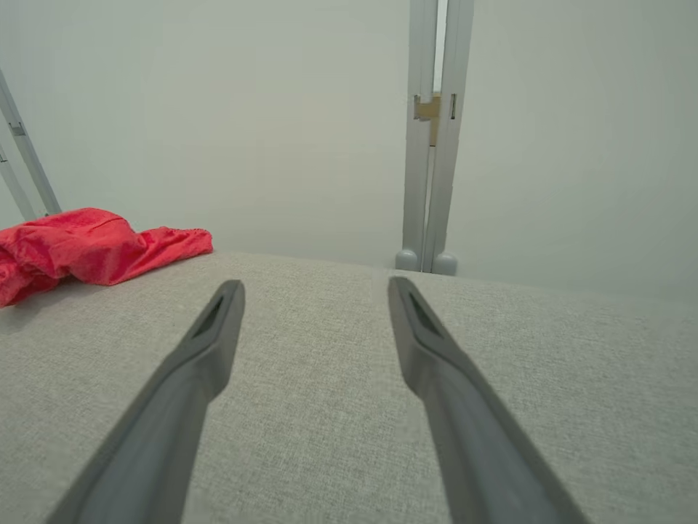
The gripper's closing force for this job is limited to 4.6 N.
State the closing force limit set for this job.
The closing force limit is 4.6 N.
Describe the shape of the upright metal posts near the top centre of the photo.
They are long, narrow and straight.
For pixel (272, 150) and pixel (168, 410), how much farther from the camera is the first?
Around 59 centimeters deeper.
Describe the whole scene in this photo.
Two grey gripper fingers reach over a light grey, fabric-like surface. A crumpled piece of red cloth lies at the left, and pale panels with metal frames stand behind.
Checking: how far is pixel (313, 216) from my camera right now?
Depth: 70 centimeters.
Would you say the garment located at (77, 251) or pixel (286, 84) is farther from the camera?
Pixel (286, 84) sits farther back.
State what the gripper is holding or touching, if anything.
Nothing visible
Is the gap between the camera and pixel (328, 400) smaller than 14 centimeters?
No
